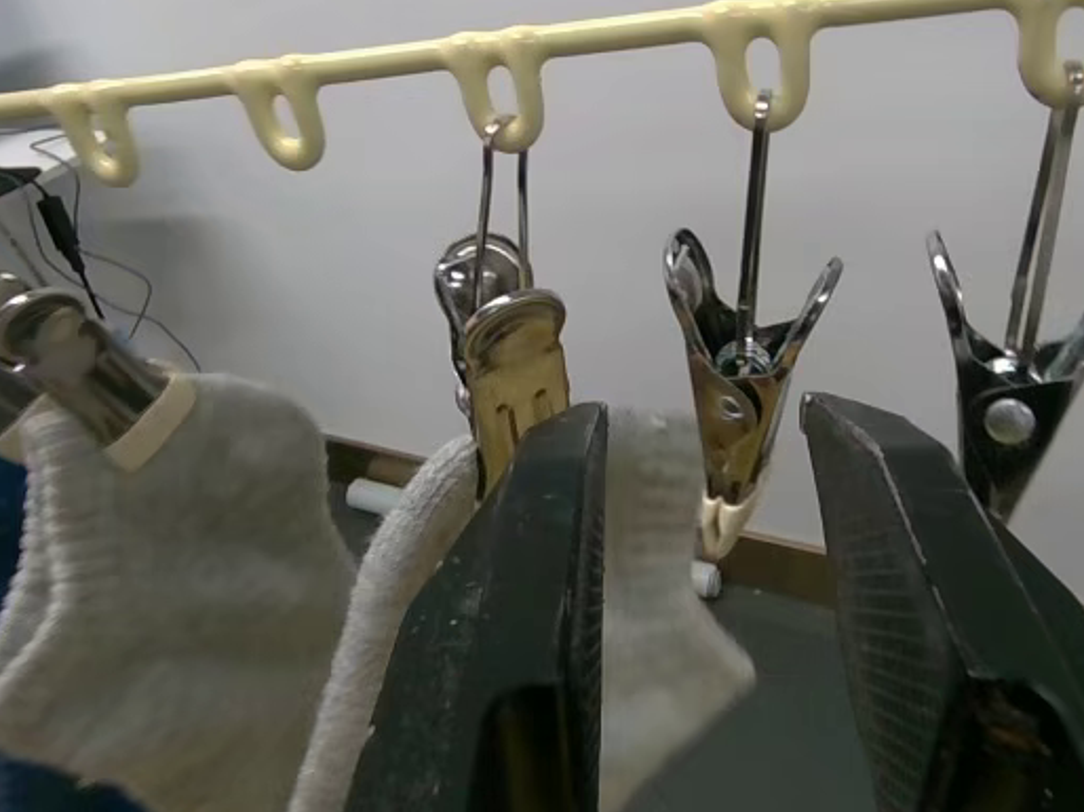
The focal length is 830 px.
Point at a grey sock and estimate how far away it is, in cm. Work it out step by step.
Location: (155, 661)
Opposite edges: (120, 785), (216, 376)
Span in pixels = sqrt((216 - 120)^2 + (785 - 376)^2) = 420 px
True span: about 8.4 cm
Distance from the camera = focal length * true span / span in pixels = 830 * 8.4 / 420 = 16.6 cm
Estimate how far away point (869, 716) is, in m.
0.079
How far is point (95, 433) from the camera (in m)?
0.166
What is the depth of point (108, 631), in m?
0.161
